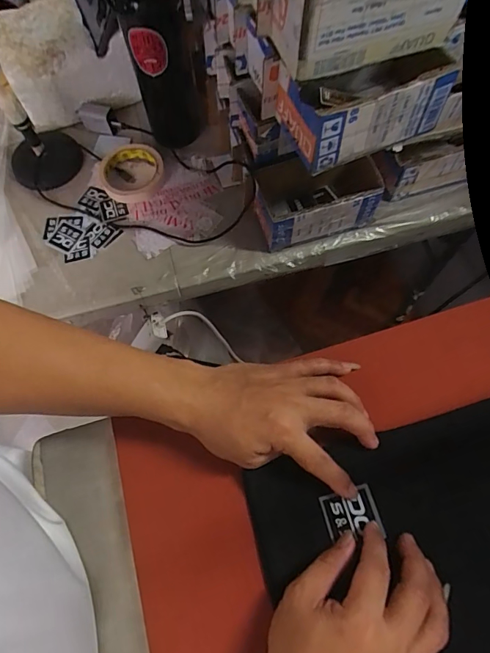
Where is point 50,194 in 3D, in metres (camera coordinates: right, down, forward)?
(-0.305, -0.207, 0.653)

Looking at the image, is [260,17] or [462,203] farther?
[462,203]

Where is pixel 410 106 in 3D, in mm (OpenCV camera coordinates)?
(161, -214, 407)

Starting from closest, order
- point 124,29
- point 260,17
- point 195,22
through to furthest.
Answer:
point 260,17
point 124,29
point 195,22

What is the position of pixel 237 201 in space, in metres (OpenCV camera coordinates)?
(-0.012, -0.188, 0.627)

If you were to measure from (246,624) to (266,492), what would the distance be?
9.4 cm

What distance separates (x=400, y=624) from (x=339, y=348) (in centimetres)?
21.6

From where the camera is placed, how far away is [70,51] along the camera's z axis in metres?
0.611

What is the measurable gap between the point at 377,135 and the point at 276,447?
324mm

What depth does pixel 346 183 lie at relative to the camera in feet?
2.029

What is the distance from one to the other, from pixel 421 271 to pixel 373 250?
2.495 ft

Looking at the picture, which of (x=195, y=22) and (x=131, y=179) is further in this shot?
(x=131, y=179)

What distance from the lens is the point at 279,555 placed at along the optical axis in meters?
0.335

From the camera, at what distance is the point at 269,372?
366mm

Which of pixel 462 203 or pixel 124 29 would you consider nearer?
pixel 124 29

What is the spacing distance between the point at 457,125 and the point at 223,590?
0.591 m

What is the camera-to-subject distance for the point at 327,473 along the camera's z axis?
1.094 feet

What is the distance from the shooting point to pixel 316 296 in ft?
4.551

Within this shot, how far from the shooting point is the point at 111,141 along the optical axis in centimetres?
70.1

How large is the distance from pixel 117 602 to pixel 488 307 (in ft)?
1.388

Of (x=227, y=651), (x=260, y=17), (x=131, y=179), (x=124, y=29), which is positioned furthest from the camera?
(x=131, y=179)

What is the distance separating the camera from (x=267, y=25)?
1.239 feet

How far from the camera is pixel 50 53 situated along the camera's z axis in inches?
24.10
